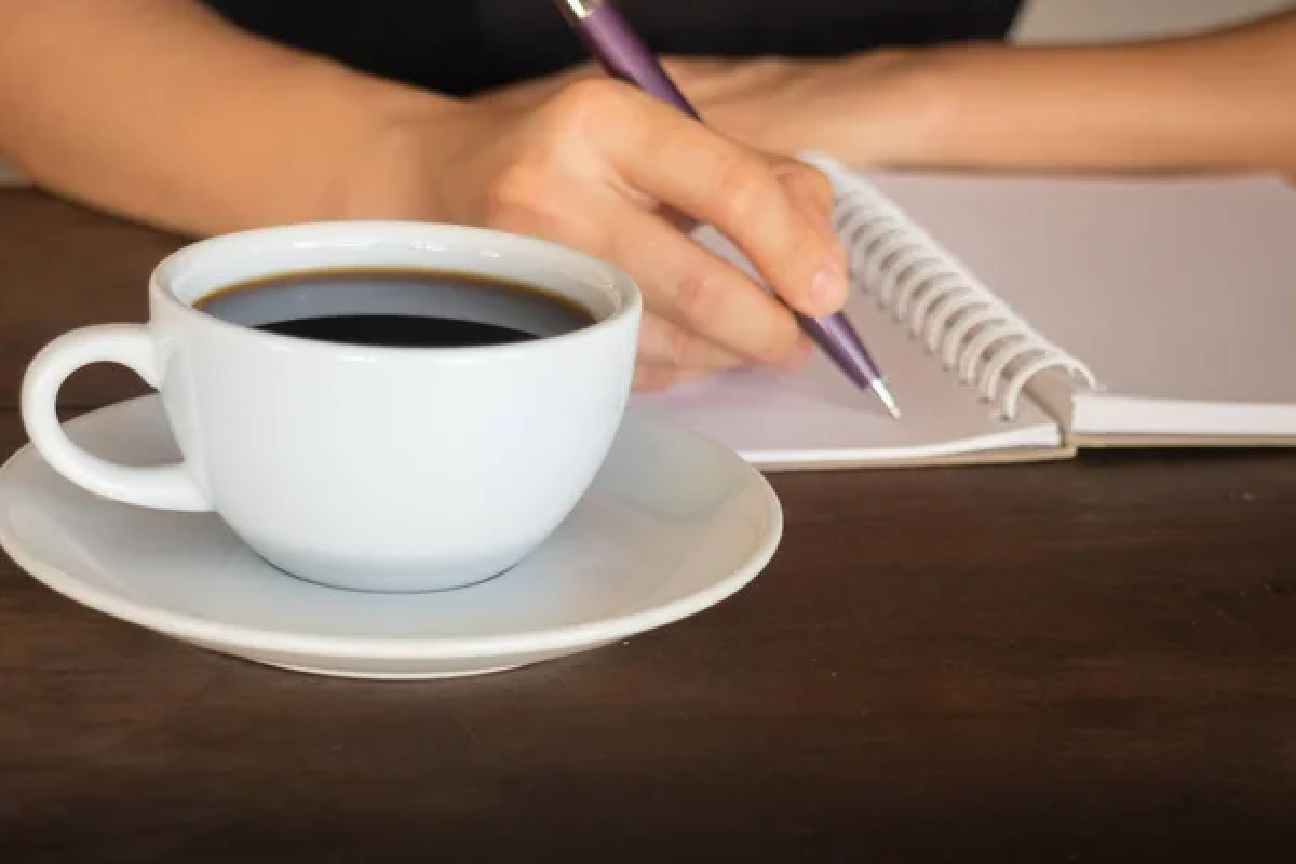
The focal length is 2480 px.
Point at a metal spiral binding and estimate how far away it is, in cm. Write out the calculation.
Position in the image: (940, 297)
Edge pixels: (804, 158), (1096, 385)
Apparent span = √((1096 - 804)² + (385 - 158)²) = 370 px
True span ≈ 10.0 cm
Depth = focal length · true span / apparent span = 2480 · 10.0 / 370 = 67.0 cm
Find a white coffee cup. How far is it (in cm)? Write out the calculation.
Position in the image: (363, 409)
Edge pixels: (22, 405), (623, 413)
Apparent span = √((623 - 22)² + (413 - 405)²) = 601 px
True span ≈ 11.7 cm
Depth = focal length · true span / apparent span = 2480 · 11.7 / 601 = 48.3 cm
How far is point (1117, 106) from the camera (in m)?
0.840
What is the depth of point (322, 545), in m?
0.484
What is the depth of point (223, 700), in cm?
47.7
